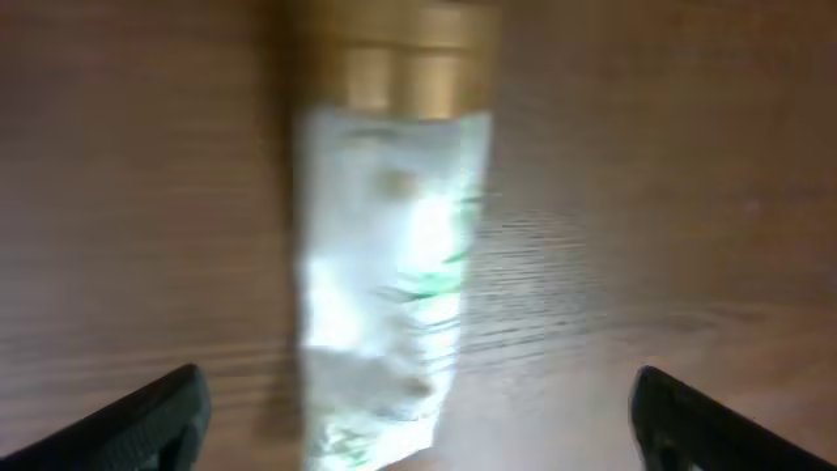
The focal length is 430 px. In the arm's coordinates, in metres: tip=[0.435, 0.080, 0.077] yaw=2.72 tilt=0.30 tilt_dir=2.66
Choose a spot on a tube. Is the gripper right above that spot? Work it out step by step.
Tube: pixel (386, 276)
Going straight down, the gripper lands at: (353, 232)
Gap right in the picture ≈ 0.013 m
Gap up in the picture ≈ -0.022 m
Picture right, in the arm's axes = (cos(yaw), sin(yaw)) = (cos(2.72), sin(2.72)) = (-0.912, 0.409)
Picture up, in the arm's axes = (-sin(yaw), cos(yaw)) = (-0.409, -0.912)
Move = gap right × picture right + gap up × picture up = 0.013 × (-0.912, 0.409) + (-0.022) × (-0.409, -0.912) = (-0.003, 0.025) m
Goal = tip + move = (0.435, 0.080) + (-0.003, 0.025) = (0.432, 0.105) m
Length of the move = √((-0.003)² + 0.025²) = 0.025 m
Lined up (within 0.02 m)? 0.025 ≥ 0.02, so no
